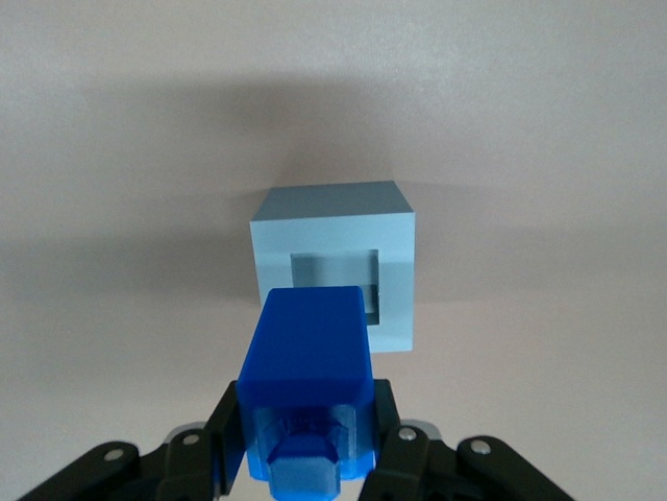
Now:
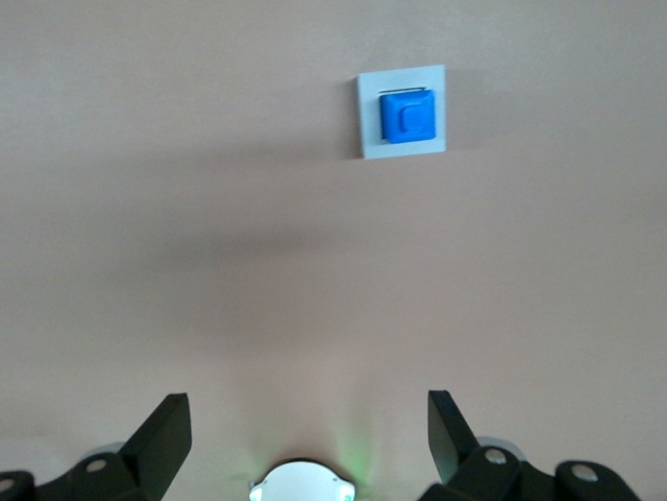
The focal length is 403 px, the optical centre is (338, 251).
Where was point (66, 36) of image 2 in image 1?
out of view
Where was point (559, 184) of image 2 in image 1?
[585, 352]
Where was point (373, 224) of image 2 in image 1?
hidden
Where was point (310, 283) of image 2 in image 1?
hidden
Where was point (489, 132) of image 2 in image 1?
[486, 278]
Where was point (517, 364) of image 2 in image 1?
out of view
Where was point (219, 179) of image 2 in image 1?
[53, 323]
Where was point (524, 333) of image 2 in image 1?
out of view
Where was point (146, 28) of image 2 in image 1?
out of view
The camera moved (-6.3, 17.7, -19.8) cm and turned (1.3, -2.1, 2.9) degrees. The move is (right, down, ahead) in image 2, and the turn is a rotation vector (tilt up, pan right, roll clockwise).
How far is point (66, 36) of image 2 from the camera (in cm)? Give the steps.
Same point in image 1: out of view, so can't triangulate
Estimated depth ~ 47.7 cm
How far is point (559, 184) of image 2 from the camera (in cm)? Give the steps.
Same point in image 1: (585, 352)
Lens distortion: small
Without the rotation = (585, 352) rotated by (-1.3, 2.1, -2.9) degrees = (613, 351)
Parallax in y = 351 - 184 = 167 px
Pixels from centre = 351 - 251 = 100 px
Depth = (focal length * move down - pixels from centre * move ahead) / parallax = (403 * 17.7 - 100 * (-19.8)) / 167 = (7133.1 - (-1980)) / 167 = 9113.1 / 167 = 54.6 cm
